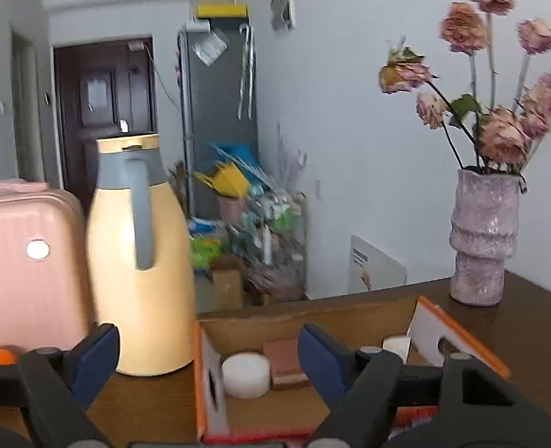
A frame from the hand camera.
Input: Determine whether the spot at pixel (250, 271) is positioned at a distance of less than 1 metre from the camera.
A) No
B) Yes
Output: A)
Input: Find the difference in distance from the camera, the spot at pixel (330, 87) versus the spot at pixel (381, 314).
A) 0.59 metres
B) 0.15 metres
C) 0.30 metres
D) 1.19 metres
Output: D)
Input: Estimate the distance from the camera to the spot at pixel (377, 297).
A) 3.04 metres
B) 0.73 metres
C) 1.49 metres
Output: B)
Input: Nearer to camera: the spot at pixel (370, 210), or the spot at pixel (157, 107)?
A) the spot at pixel (370, 210)
B) the spot at pixel (157, 107)
Output: A)
Input: How far does the camera sit from the spot at pixel (336, 335)?
A) 0.55 metres
B) 1.10 metres
Output: A)
